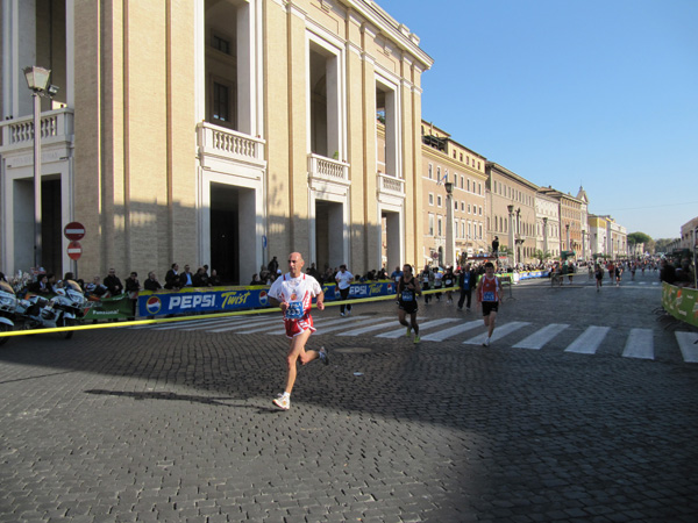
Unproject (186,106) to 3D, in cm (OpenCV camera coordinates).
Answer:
(-629, -602, 1934)

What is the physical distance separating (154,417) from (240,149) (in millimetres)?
17627

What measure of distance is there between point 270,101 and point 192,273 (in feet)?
30.4

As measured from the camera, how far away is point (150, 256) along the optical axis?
17.9 m

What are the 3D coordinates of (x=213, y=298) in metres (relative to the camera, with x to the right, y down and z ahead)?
(-4.72, 1.28, 17.36)

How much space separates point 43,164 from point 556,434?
19.9 m

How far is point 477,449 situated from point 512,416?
1206mm

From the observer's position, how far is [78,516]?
3.39 metres

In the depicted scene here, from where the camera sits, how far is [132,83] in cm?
1748

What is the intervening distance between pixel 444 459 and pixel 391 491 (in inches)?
31.8

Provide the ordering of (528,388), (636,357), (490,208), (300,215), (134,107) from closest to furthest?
(528,388), (636,357), (134,107), (300,215), (490,208)

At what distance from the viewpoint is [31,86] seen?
47.8 ft

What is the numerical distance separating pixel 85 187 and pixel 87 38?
5236 mm

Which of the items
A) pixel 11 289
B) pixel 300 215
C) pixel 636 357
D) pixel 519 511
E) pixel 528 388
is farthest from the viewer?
pixel 300 215

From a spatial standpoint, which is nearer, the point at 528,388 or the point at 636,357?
the point at 528,388

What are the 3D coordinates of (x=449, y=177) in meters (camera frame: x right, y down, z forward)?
(12.22, -10.24, 60.56)

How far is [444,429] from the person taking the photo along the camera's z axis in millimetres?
5195

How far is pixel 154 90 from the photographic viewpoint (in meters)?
18.3

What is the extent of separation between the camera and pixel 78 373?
315 inches

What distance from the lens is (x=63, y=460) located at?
4406 mm

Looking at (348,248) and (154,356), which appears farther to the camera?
(348,248)

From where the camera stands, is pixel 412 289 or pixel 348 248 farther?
pixel 348 248

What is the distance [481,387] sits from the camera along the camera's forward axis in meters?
7.02
